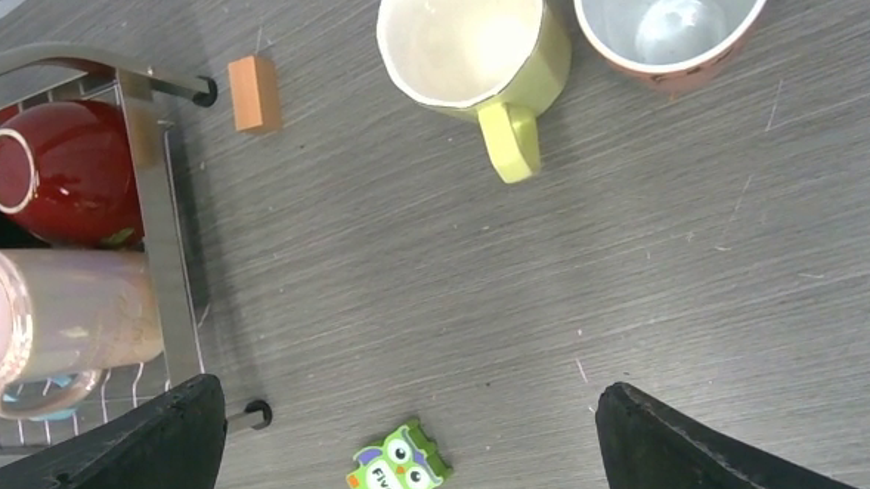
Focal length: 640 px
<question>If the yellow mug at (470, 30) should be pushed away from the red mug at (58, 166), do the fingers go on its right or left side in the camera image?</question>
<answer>Left.</answer>
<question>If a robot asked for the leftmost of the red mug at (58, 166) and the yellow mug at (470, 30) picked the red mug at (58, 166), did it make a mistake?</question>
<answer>No.</answer>
